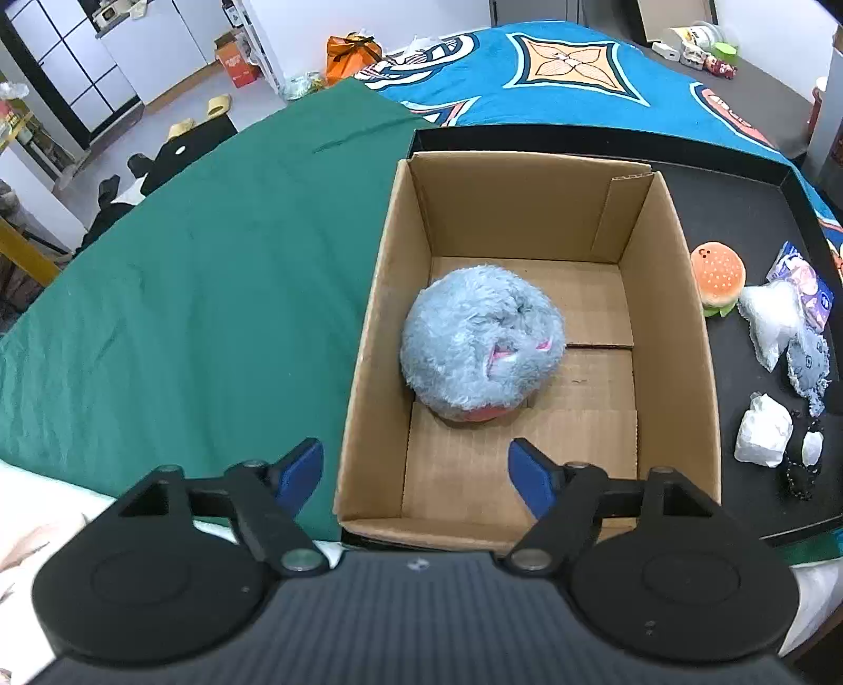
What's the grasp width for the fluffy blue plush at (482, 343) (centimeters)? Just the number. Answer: 8.4
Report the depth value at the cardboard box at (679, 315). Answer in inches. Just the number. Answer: 6.3
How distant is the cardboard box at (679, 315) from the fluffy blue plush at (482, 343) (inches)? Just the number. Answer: 4.0
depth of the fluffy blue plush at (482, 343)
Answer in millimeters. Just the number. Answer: 175
